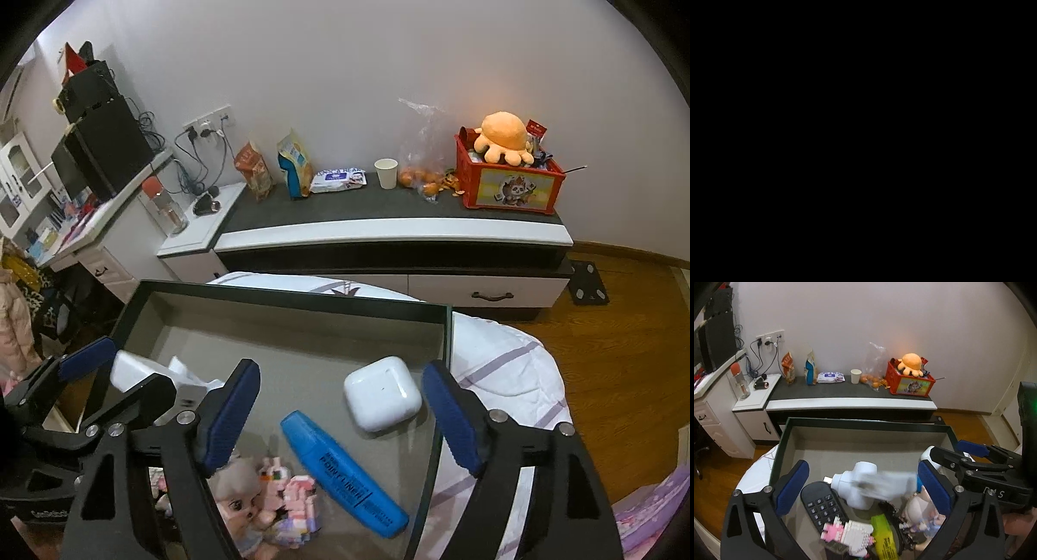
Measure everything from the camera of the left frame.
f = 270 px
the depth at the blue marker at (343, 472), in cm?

13.2 centimetres

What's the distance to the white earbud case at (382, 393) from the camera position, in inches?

6.0 inches

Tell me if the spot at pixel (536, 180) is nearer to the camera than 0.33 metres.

No

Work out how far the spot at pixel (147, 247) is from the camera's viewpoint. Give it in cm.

83.8 centimetres

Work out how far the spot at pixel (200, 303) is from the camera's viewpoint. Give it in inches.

8.4 inches

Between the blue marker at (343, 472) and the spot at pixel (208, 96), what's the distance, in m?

1.121 metres

